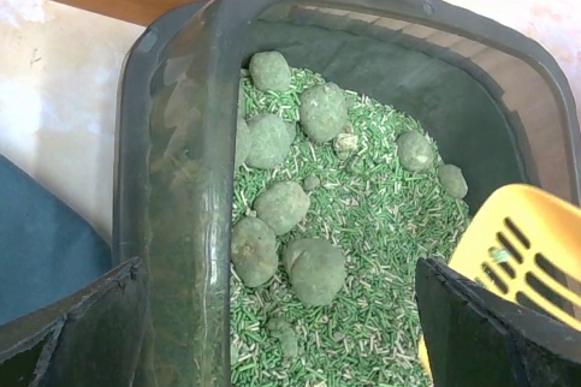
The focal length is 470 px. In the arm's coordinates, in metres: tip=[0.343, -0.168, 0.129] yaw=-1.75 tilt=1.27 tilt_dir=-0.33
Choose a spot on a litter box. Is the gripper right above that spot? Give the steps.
Litter box: pixel (484, 89)
Where the gripper would land: (193, 315)
Offset right in the picture ≈ 0.165 m
Offset up in the picture ≈ 0.148 m
Picture right, in the arm's axes = (cos(yaw), sin(yaw)) = (cos(-1.75), sin(-1.75)) = (-0.178, -0.984)
Picture up, in the arm's axes = (-sin(yaw), cos(yaw)) = (0.984, -0.178)
Move = offset right × picture right + offset up × picture up = 0.165 × (-0.178, -0.984) + 0.148 × (0.984, -0.178) = (0.116, -0.189) m
Goal = tip + move = (0.343, -0.168) + (0.116, -0.189) = (0.459, -0.357) m
Distance to move = √(0.116² + (-0.189)²) = 0.222 m
Lined up (within 0.02 m)? 0.222 ≥ 0.02, so no
